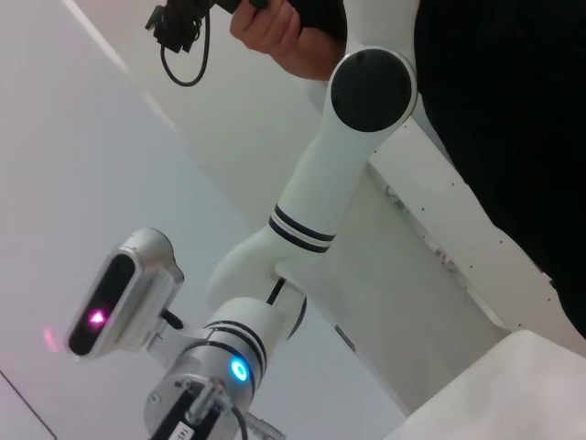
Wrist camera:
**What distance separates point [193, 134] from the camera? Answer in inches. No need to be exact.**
74 inches

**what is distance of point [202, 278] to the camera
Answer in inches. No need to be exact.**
30 inches

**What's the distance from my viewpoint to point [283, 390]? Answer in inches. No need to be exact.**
30 inches

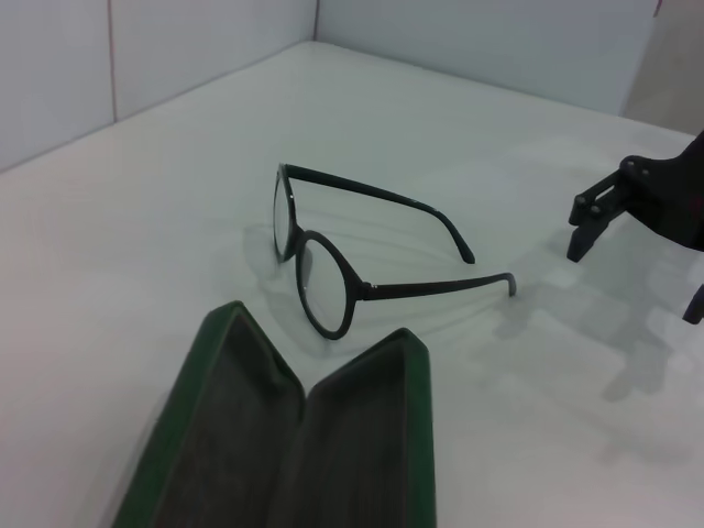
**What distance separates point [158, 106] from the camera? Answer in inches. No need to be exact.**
24 inches

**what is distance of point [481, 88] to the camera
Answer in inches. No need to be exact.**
32 inches

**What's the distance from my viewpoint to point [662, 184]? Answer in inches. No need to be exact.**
15 inches

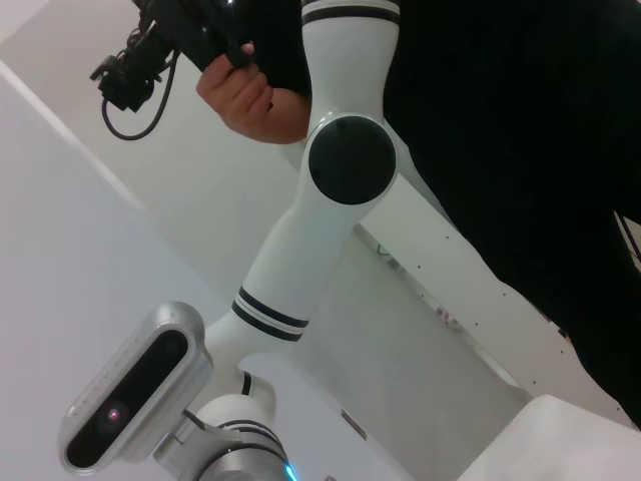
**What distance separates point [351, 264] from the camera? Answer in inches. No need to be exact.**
77 inches

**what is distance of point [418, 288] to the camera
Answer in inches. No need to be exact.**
79 inches

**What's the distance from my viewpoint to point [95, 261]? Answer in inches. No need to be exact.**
28 inches

